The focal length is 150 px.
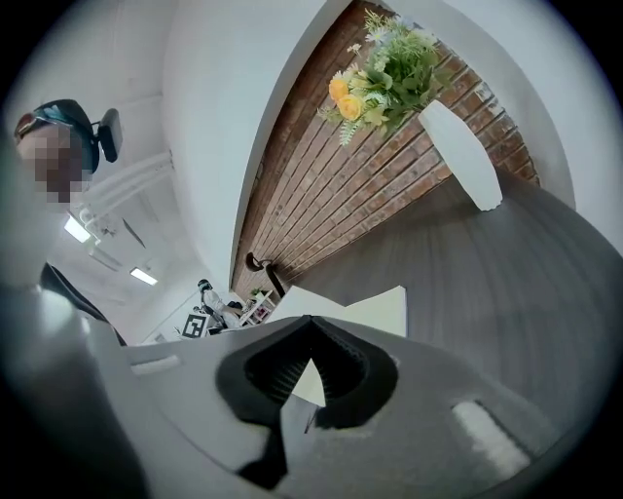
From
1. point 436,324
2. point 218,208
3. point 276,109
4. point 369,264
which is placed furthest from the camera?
point 218,208

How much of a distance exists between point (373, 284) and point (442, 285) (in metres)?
0.166

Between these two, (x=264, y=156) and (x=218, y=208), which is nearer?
(x=264, y=156)

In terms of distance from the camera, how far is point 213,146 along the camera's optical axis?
2.362 feet

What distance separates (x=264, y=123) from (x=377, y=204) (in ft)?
1.929

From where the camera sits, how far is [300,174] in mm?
695

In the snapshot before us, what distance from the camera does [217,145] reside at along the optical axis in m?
0.696

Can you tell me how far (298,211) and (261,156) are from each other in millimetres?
361

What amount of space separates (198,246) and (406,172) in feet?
11.816

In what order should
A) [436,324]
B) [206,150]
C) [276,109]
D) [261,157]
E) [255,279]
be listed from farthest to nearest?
[255,279]
[206,150]
[261,157]
[276,109]
[436,324]

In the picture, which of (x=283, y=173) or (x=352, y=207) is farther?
(x=283, y=173)

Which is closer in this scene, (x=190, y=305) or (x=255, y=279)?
(x=255, y=279)

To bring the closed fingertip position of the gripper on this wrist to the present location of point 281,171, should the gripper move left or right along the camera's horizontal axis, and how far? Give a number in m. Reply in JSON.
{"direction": "left", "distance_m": 0.153}

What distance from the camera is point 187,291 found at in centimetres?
348.2

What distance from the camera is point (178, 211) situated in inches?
88.10

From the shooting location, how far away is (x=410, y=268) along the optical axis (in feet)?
0.866

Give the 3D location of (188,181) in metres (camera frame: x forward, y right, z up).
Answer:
(1.245, -1.325, 0.680)

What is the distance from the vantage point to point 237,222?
3.653 feet

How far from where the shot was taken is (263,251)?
1.406 m

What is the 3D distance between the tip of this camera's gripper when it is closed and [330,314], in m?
0.236

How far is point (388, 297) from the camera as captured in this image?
0.808 ft

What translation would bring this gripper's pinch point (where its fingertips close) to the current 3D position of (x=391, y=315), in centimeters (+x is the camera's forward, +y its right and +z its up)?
(10.3, 13.7, -6.1)

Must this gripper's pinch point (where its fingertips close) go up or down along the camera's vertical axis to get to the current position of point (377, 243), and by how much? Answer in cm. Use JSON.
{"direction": "up", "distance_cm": 6.0}

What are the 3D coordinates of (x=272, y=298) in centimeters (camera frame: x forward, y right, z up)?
(193.7, -54.5, -74.2)

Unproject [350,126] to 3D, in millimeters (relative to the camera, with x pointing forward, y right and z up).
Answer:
(189, 61, 184)

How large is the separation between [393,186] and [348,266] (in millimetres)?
351

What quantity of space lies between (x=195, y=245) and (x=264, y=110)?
3555 mm
